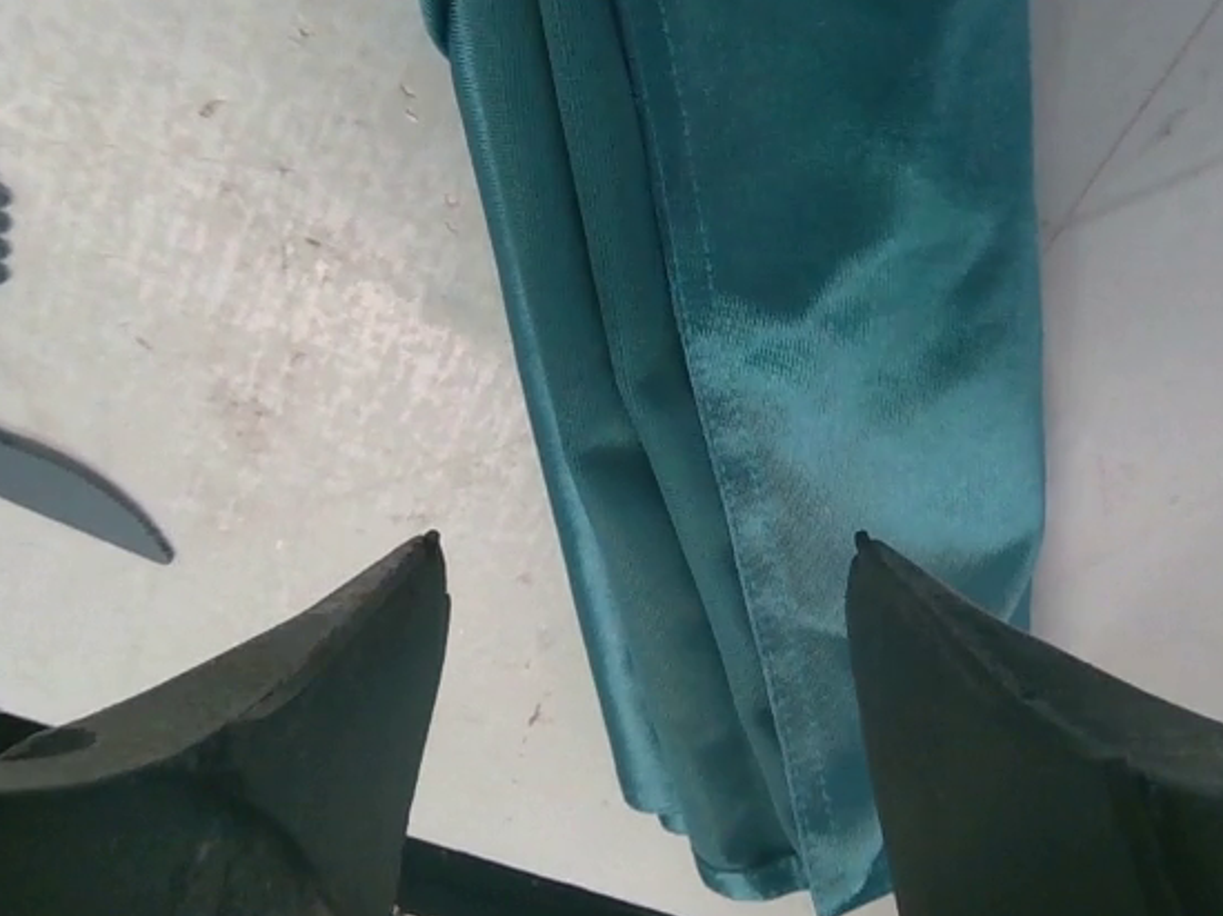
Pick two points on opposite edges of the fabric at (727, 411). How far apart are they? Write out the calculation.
Real size ≈ 8.8 cm
Endpoints: (533, 420), (1039, 397)
Size in the image = √((1039 - 533)² + (420 - 397)²) = 507 px
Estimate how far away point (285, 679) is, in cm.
9.1
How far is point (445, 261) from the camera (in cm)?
16.7
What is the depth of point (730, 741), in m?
0.19
